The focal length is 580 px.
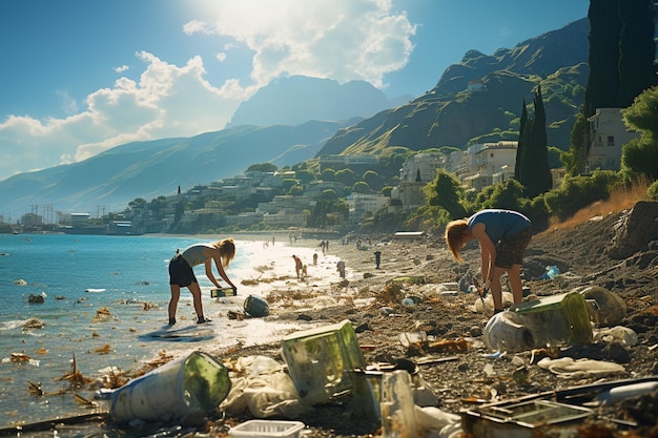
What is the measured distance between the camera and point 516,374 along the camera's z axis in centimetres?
600

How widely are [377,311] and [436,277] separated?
10.5 metres

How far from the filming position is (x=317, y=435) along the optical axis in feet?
16.5

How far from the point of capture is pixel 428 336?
9.56 meters

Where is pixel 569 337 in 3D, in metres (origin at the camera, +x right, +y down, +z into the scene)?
(2.87, 1.42, 6.98)

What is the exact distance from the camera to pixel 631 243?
658 inches

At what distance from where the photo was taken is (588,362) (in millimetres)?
6059

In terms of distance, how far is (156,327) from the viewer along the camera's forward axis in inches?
568

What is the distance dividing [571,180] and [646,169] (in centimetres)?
905

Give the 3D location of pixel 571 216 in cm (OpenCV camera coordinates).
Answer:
(1392, -12, 3353)

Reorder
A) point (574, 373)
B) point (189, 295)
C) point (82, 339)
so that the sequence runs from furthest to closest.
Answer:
point (189, 295), point (82, 339), point (574, 373)

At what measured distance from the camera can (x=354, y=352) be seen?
6082 millimetres

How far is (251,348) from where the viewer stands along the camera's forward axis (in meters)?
10.3

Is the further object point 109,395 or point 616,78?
point 616,78

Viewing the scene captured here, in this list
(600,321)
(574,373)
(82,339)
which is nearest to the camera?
(574,373)

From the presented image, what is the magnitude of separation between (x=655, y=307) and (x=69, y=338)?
38.2ft

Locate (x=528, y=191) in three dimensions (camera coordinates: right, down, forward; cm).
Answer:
(1561, -214, 4575)

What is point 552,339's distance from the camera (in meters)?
7.04

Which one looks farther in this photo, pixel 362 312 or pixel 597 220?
pixel 597 220

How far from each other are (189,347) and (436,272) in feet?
57.9

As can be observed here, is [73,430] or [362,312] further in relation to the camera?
[362,312]

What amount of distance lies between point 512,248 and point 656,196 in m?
15.8

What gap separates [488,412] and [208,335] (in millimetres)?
9303
